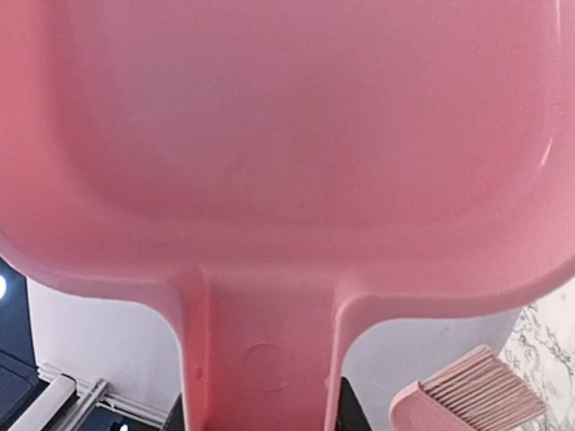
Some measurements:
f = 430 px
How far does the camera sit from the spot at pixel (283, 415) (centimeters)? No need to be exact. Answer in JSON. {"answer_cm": 7}
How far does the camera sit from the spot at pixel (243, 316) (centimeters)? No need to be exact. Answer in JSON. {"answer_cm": 7}
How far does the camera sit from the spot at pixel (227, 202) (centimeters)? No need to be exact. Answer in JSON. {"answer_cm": 10}
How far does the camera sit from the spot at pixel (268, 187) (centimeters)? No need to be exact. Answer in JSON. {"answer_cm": 10}
